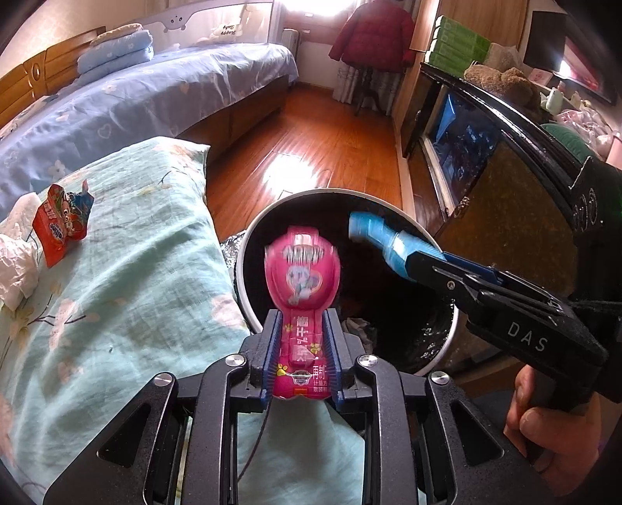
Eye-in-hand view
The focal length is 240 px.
**Let me know whether the spot at pixel (136, 403) is farther from the camera than 9 centimetres. (yes/no)**
No

**Let me know whether the spot at pixel (364, 162) is farther from the camera than 160 centimetres. (yes/no)**
No

**Let me know whether the spot at pixel (346, 347) is farther from the camera than 5 centimetres. (yes/no)**
Yes

